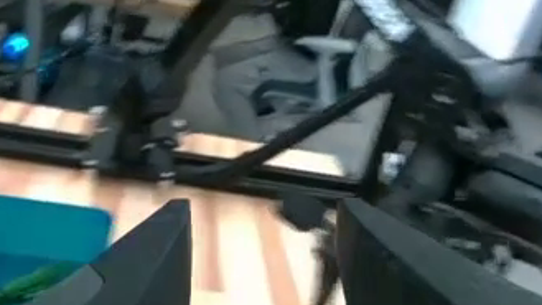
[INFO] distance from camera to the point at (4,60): 241 cm
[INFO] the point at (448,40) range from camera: 46 cm
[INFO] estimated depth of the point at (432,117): 45 cm
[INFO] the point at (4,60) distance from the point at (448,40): 244 cm
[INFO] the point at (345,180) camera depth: 89 cm
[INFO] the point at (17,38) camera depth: 240 cm
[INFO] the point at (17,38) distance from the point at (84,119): 184 cm
